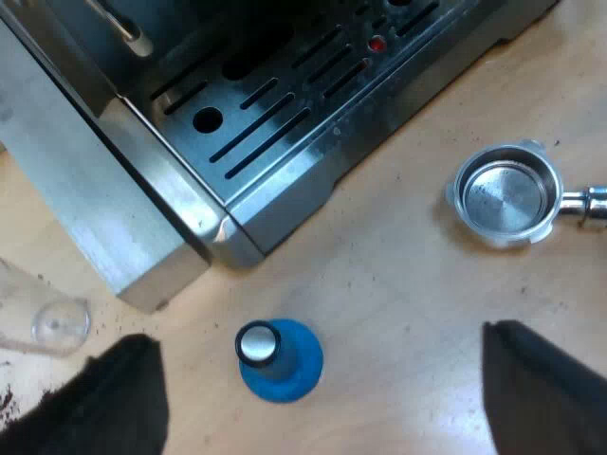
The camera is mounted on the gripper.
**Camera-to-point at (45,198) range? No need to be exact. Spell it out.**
Thirty-six centimetres.

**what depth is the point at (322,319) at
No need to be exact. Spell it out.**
Thirty-seven centimetres.

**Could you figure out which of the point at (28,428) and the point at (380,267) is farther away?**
The point at (380,267).

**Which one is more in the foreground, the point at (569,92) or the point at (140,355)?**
The point at (140,355).

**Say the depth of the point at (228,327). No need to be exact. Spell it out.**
Thirty-seven centimetres.

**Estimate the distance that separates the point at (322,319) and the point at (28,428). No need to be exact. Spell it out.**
Twenty-nine centimetres.

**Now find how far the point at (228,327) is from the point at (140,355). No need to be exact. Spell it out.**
Twenty-seven centimetres.

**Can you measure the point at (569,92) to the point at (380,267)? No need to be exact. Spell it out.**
Eighteen centimetres.

